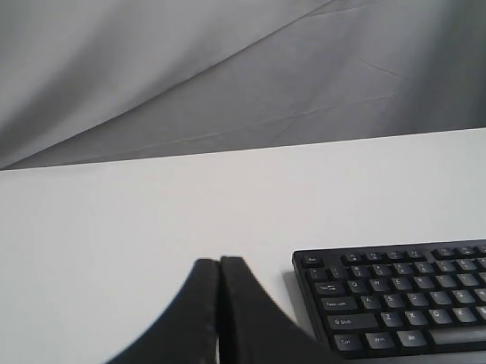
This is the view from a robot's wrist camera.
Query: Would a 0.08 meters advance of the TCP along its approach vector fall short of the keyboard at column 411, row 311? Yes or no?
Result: Yes
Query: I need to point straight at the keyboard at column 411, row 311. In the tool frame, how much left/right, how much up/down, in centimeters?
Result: The in-plane displacement from the gripper axis to the keyboard at column 411, row 311 amounts to 14.7 centimeters to the right and 13.2 centimeters down.
